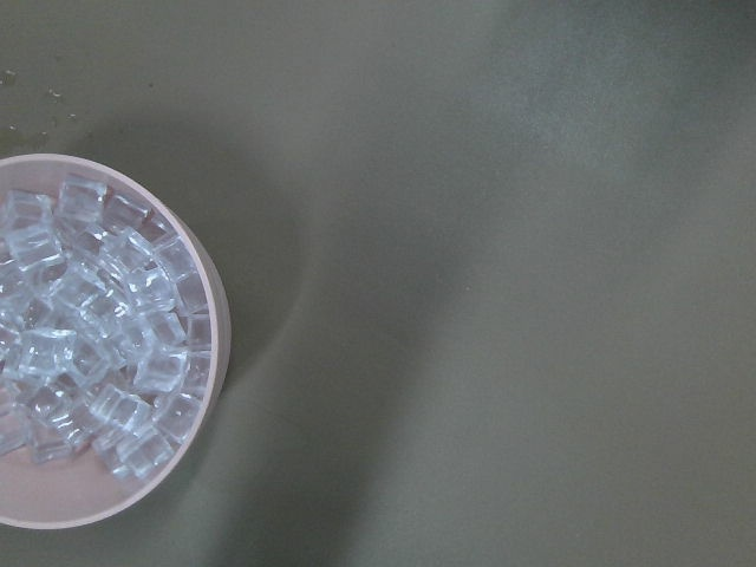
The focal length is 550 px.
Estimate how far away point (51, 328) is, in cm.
31.8
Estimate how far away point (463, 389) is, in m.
0.358
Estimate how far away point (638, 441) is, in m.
0.346
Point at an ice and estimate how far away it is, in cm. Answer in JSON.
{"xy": [174, 419], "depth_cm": 31.9}
